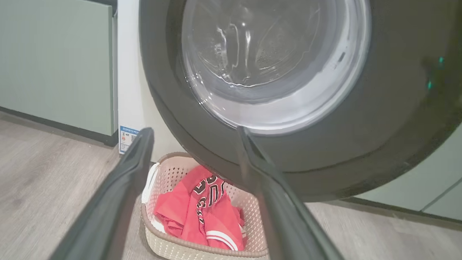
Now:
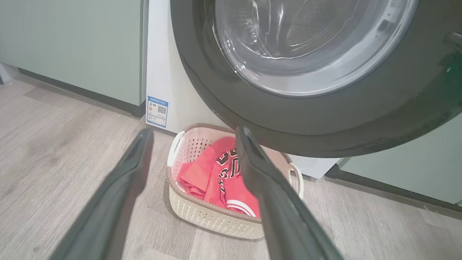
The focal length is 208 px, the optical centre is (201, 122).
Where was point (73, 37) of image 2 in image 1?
[38, 68]
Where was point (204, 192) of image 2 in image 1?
[182, 226]
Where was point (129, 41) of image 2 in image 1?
[98, 72]
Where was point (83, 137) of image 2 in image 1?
[51, 173]
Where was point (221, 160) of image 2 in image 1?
[198, 189]
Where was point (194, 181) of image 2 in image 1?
[171, 214]
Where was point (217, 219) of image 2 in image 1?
[197, 256]
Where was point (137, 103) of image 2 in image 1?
[109, 132]
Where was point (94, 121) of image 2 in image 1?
[62, 154]
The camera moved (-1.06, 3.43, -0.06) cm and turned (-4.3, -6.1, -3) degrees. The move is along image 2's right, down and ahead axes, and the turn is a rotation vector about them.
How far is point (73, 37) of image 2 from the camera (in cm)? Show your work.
Match in image 1: (38, 68)
Lens distortion: too large to triangulate
Depth by eye: about 59.1 cm
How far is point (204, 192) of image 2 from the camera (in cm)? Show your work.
Match in image 1: (182, 226)
Lens distortion: small
Corrected for the turn = (182, 226) rotated by (4.3, 6.1, 3) degrees = (200, 206)
Disparity in y = 206 - 192 = 14 px
Pixels from centre = 206 - 122 = 84 px
Depth = (focal length * move down - pixels from centre * move ahead) / disparity = (208 * 3.43 - 84 * (-0.06)) / 14 = (713.44 - (-5.04)) / 14 = 718.48 / 14 = 51.3 cm
